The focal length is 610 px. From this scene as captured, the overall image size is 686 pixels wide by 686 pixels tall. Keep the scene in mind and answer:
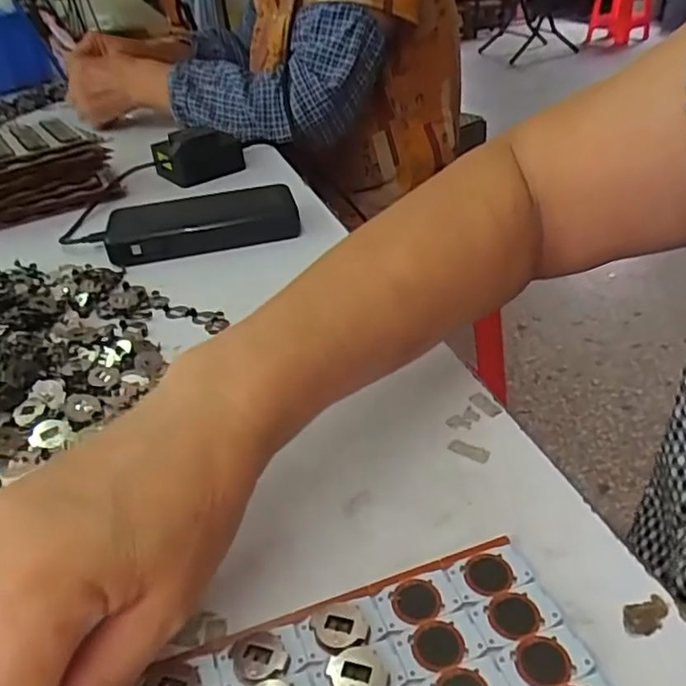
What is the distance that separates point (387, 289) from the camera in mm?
260

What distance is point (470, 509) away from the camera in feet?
0.877

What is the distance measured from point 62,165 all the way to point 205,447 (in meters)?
0.464

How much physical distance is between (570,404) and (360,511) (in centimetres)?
129.0

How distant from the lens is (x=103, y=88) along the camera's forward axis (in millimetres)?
771

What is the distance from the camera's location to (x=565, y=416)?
1.424 meters

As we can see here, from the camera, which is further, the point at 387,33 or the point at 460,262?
the point at 387,33

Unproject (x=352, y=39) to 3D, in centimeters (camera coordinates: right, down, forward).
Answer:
(1.1, -33.7, 68.0)

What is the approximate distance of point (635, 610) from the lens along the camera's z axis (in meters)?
0.223

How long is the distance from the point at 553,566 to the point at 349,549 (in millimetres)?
82

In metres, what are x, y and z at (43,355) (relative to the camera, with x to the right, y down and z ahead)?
(-0.177, 0.008, 0.362)

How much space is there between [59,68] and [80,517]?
3.493 ft

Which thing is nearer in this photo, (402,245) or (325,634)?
(325,634)

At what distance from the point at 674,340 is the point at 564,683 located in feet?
5.099

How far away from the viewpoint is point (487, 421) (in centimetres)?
31.1

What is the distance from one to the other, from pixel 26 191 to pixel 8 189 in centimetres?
1.5

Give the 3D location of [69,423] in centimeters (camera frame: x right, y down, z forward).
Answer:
(-14.6, 4.3, 32.6)

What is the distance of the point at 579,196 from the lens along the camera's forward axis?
0.281 m

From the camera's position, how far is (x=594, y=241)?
29.7 cm

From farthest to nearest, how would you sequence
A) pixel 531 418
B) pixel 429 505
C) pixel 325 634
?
pixel 531 418, pixel 429 505, pixel 325 634

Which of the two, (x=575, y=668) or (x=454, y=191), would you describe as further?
(x=454, y=191)

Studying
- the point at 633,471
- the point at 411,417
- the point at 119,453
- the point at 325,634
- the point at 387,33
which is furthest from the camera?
the point at 633,471

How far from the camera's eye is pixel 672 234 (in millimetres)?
283
